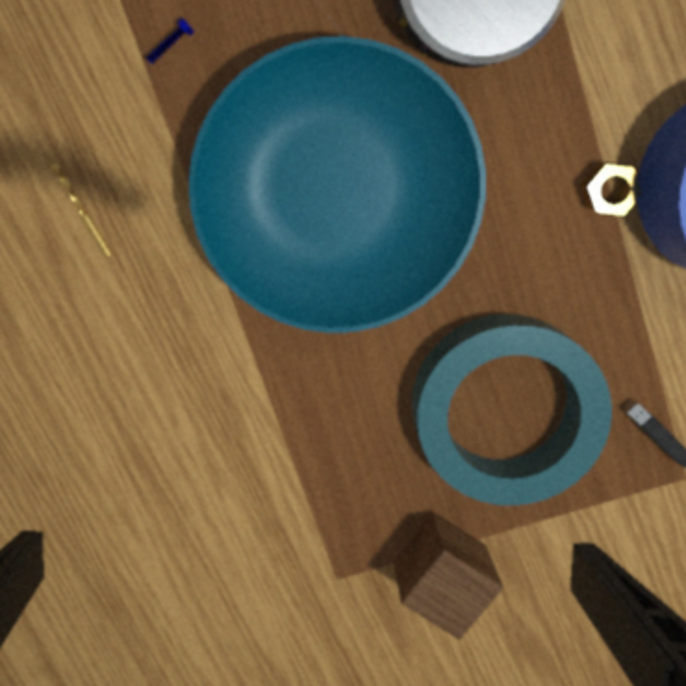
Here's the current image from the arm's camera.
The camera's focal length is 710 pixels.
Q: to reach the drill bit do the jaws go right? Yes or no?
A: no
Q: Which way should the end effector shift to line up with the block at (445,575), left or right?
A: right
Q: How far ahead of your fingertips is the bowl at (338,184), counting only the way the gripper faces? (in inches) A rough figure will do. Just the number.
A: 11
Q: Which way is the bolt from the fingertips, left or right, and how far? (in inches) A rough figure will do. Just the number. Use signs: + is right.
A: -3
